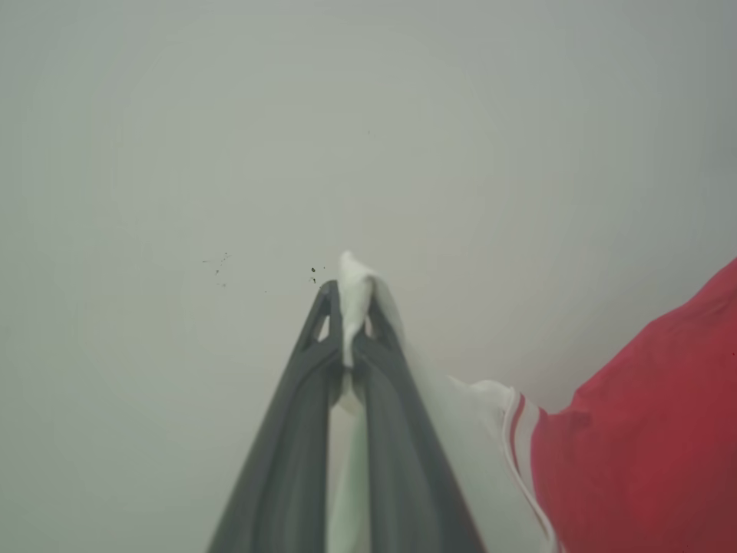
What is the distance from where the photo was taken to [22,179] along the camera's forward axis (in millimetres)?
335

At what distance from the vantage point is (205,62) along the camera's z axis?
0.360 metres

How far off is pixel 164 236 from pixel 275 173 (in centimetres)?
12.7

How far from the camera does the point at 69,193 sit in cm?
34.6

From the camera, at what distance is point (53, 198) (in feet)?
1.126

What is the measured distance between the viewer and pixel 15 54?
1.057 feet

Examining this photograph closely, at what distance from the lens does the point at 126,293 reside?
36.2 centimetres

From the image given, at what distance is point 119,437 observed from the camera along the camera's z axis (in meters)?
0.363

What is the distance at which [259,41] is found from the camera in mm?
366

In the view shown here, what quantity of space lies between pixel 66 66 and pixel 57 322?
0.815 feet

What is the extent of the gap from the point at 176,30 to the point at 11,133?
18.5 centimetres

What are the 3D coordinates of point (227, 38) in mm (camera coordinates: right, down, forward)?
(-142, -241, 362)

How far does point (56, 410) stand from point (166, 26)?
0.392 m

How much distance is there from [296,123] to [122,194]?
7.38 inches

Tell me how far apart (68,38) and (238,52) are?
0.526ft

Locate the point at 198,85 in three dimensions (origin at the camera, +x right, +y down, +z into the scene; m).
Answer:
(-0.172, -0.193, 0.363)

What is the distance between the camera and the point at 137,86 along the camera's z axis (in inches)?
13.77

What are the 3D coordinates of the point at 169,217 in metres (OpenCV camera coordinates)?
(-0.200, -0.059, 0.367)
